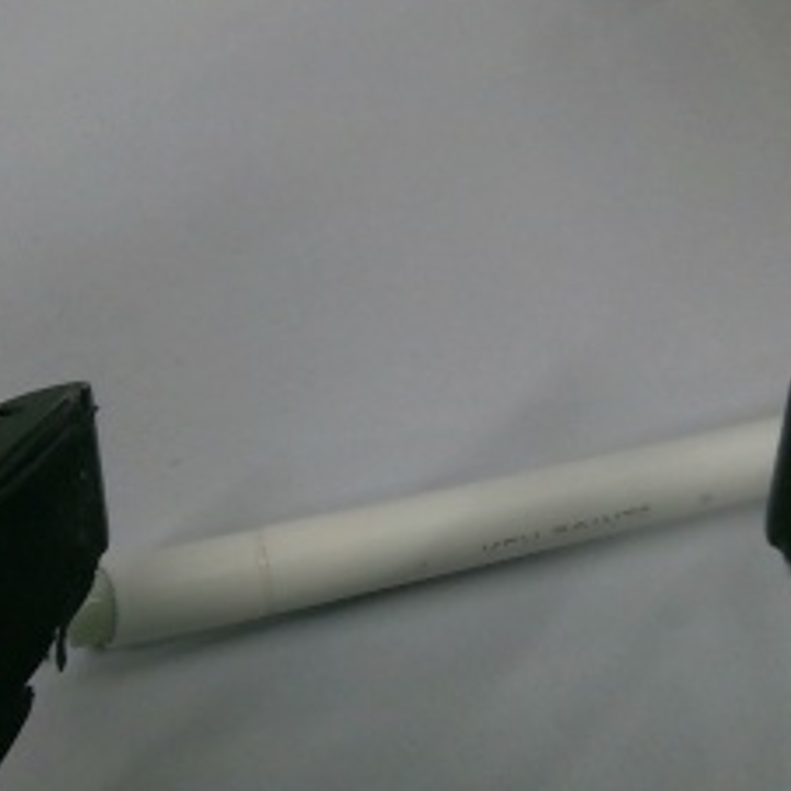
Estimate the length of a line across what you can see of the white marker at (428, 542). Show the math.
Real size ≈ 1.3 cm
Opposite edges: (418, 495), (437, 577)
Size in pixels = sqrt((437 - 418)^2 + (577 - 495)^2) = 84 px
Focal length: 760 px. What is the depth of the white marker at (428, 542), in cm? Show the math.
Depth = focal length * real size / size in pixels = 760 * 1.3 / 84 = 11.8 cm
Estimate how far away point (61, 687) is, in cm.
11.1
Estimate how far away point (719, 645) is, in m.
0.119
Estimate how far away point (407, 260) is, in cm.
15.3
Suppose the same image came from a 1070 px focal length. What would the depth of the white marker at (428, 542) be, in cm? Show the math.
Depth = focal length * real size / size in pixels = 1070 * 1.3 / 84 = 16.6 cm
